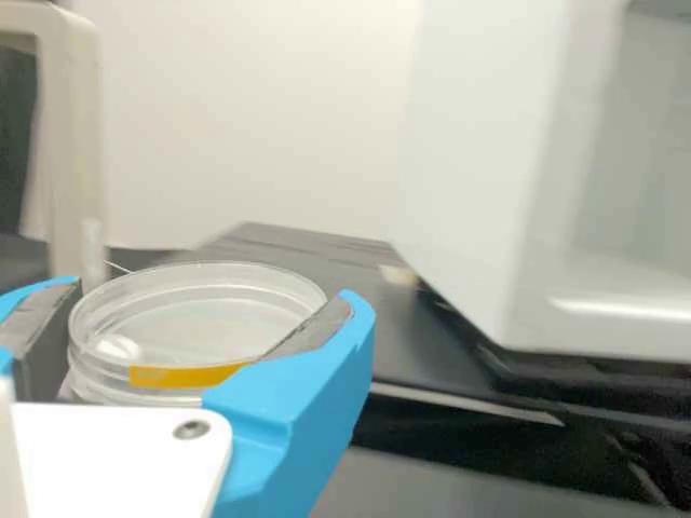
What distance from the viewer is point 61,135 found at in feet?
1.18

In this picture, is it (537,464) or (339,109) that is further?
(339,109)

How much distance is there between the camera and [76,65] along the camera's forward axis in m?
0.36

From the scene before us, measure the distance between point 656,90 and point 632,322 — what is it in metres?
0.35

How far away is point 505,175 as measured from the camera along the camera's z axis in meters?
0.33

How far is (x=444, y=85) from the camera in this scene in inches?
18.12

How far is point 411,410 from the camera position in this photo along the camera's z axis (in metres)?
0.35

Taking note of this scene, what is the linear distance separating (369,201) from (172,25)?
17.66 inches

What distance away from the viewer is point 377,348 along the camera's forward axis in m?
0.40

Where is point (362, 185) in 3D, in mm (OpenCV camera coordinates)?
(30, -130, 862)

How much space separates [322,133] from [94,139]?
1.646 feet

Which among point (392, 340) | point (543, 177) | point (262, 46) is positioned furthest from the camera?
point (262, 46)

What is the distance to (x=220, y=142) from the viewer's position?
87.1cm

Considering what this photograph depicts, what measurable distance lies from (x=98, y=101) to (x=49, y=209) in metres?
0.10

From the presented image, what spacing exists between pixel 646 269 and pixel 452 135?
29.6 centimetres

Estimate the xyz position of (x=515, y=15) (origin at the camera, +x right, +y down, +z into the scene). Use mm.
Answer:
(116, -166, 334)

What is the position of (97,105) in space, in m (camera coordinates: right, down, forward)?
(-0.198, -0.122, 0.391)

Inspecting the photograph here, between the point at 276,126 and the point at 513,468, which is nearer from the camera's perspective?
the point at 513,468

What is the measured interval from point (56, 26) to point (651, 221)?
2.013 feet

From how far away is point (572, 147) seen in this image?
0.29m

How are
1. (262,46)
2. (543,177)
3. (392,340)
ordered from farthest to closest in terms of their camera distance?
(262,46)
(392,340)
(543,177)

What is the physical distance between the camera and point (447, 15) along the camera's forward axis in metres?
0.47
